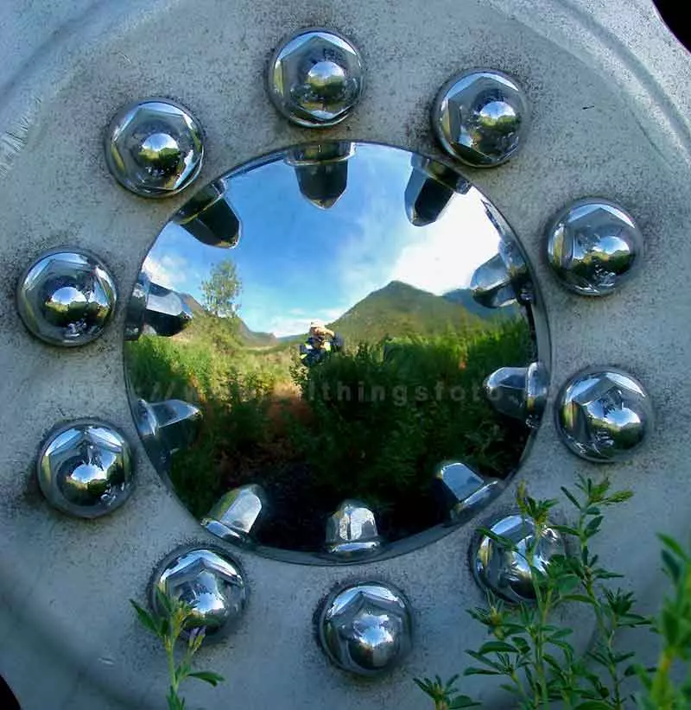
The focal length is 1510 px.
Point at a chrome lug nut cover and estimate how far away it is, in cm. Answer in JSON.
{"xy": [154, 148], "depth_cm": 75.9}
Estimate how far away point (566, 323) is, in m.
0.805
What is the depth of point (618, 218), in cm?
78.4
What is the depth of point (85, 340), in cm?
77.6
